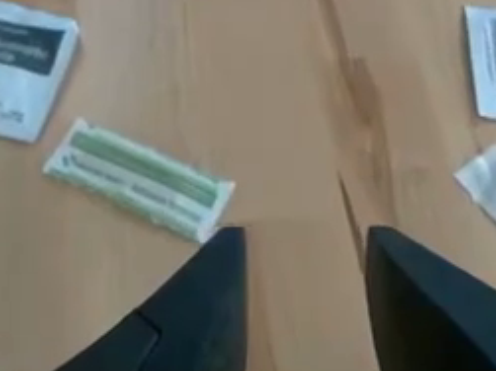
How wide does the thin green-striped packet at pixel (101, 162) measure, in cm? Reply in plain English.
Side to side, the width of the thin green-striped packet at pixel (101, 162) is about 2.2 cm.

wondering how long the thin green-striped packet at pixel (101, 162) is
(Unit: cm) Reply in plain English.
The estimated length of the thin green-striped packet at pixel (101, 162) is 6.0 cm.

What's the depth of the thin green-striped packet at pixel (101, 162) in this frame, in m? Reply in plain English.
Seen from the camera, the thin green-striped packet at pixel (101, 162) lies at a depth of 0.219 m.

